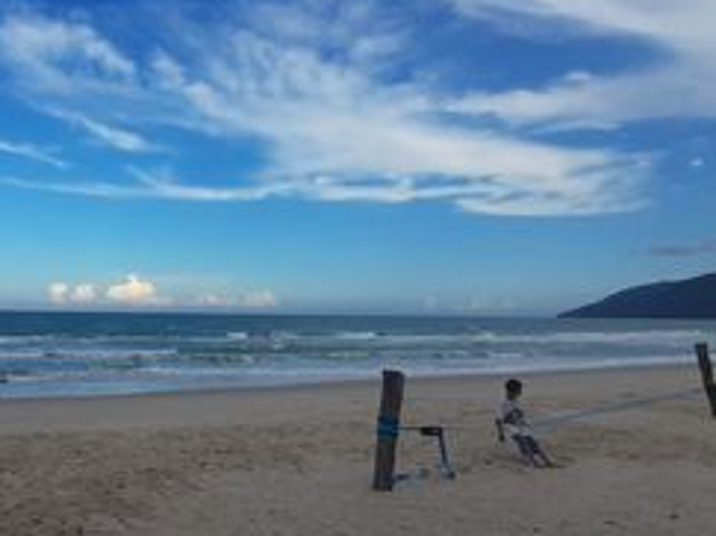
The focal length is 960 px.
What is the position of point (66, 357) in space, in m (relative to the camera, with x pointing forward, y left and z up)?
(34.71, 10.82, -3.40)

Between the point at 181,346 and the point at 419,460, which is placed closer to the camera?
the point at 419,460

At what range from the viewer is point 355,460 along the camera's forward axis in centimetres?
1122

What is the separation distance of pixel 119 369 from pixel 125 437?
17.5m

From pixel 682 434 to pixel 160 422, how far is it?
24.3ft

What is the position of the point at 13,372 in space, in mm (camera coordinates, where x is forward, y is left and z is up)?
(26807, 9964, -3092)

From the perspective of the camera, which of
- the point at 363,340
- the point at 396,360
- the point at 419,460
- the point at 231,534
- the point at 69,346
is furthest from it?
the point at 363,340

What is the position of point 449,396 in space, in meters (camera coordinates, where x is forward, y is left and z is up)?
(20.89, -1.79, -2.67)

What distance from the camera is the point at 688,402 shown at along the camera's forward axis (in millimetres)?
18652

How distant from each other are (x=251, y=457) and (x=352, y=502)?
252 cm

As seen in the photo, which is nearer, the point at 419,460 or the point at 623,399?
the point at 419,460

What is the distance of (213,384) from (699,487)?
51.4 feet

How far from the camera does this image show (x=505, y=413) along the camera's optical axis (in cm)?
1161

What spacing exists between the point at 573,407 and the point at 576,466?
708 centimetres

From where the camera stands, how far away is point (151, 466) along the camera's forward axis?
1036cm

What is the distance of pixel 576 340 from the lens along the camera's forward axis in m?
63.7

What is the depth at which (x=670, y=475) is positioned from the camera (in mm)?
10834

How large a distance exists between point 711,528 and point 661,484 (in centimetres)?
190

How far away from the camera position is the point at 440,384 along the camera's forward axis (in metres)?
24.8

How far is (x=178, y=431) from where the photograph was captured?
13489 millimetres

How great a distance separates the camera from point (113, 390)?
873 inches

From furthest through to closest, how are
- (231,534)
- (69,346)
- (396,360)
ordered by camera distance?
1. (69,346)
2. (396,360)
3. (231,534)

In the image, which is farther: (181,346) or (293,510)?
(181,346)
